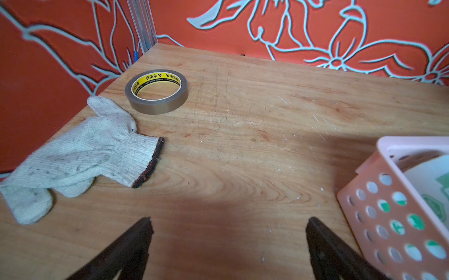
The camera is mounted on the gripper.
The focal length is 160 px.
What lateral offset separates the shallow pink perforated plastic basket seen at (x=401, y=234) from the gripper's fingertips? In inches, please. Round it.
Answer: 5 inches to the right
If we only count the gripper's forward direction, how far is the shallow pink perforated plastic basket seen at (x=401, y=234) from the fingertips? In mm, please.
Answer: 9 millimeters
